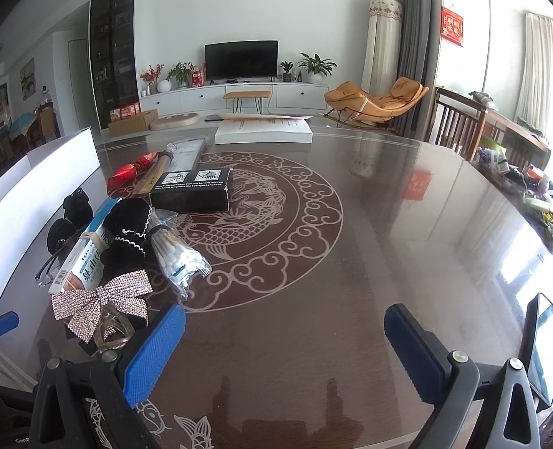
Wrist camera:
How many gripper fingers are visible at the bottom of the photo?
Two gripper fingers.
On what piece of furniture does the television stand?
The television stands on a long white cabinet against the wall.
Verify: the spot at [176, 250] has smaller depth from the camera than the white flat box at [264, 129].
Yes.
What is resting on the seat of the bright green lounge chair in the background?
The lounge chair in the background is not bright green but tan or orange-brown, and nothing is clearly visible resting on its seat.
